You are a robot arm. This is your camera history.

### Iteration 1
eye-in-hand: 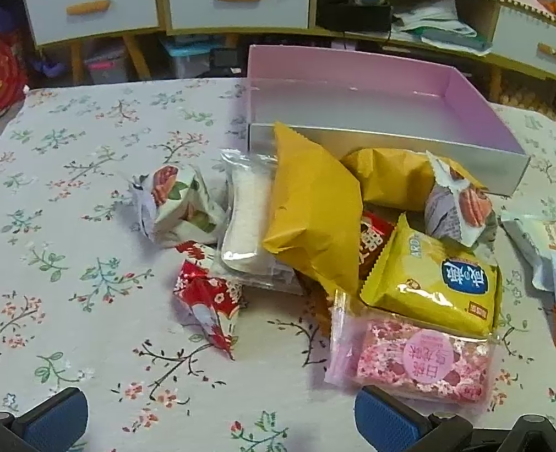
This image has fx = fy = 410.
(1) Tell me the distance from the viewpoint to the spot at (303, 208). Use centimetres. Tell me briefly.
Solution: Around 21.5 cm.
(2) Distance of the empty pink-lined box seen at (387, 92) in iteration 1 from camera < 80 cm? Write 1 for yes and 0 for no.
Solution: 1

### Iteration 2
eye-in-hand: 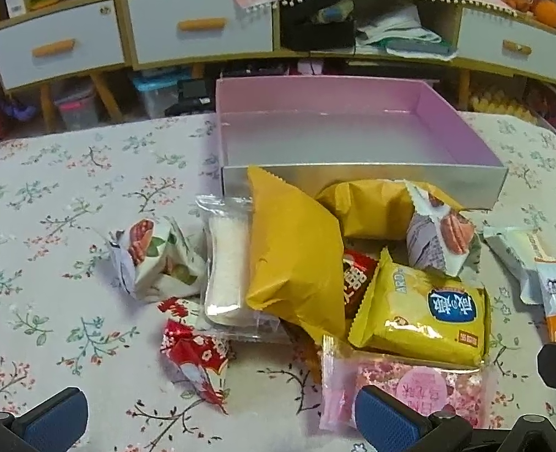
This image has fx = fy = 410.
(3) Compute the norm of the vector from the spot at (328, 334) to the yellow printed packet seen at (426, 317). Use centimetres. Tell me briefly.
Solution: Just about 5.7 cm.
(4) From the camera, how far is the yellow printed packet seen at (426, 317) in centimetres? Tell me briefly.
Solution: 21.7 cm.
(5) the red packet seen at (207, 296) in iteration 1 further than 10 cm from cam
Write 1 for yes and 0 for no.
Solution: 1
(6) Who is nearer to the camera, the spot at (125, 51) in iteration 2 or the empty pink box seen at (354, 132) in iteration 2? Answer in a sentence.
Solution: That would be the empty pink box seen at (354, 132) in iteration 2.
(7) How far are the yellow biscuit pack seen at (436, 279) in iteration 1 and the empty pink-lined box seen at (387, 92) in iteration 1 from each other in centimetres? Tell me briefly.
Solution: roughly 32.3 cm
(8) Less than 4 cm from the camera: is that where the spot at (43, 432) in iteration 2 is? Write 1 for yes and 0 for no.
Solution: 0
